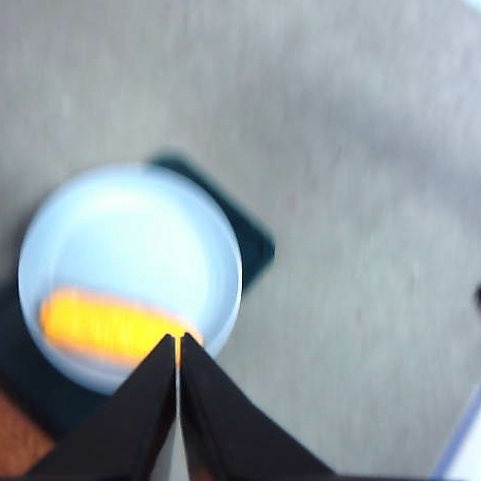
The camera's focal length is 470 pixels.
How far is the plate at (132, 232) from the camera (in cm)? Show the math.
Physical size ≈ 20.5 cm
Edges: (23, 309), (234, 233)
Apparent size = √((234 - 23)² + (309 - 233)²) = 224 px
Distance = focal length × physical size / apparent size = 470 × 20.5 / 224 = 43.0 cm
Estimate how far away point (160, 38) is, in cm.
59.2
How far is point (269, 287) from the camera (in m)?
0.477
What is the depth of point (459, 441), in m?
0.439
